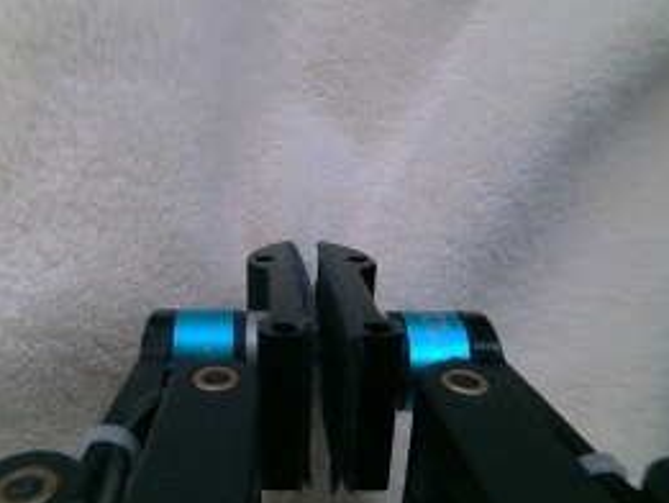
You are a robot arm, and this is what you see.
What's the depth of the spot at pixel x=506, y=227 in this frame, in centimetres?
about 16.1 centimetres
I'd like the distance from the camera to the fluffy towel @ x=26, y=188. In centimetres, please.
about 13.0 centimetres
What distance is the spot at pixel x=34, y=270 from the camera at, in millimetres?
about 117 millimetres
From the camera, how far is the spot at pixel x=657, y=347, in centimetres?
about 15.0 centimetres
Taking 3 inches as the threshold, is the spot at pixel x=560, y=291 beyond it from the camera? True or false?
true
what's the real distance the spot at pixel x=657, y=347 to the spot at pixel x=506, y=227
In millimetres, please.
about 46 millimetres
